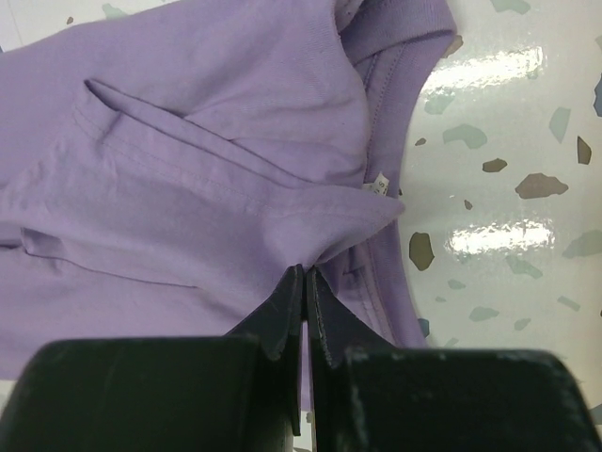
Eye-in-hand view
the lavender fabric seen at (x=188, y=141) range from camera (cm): 19.8
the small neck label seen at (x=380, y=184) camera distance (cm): 18.3
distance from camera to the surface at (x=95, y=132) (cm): 21.0
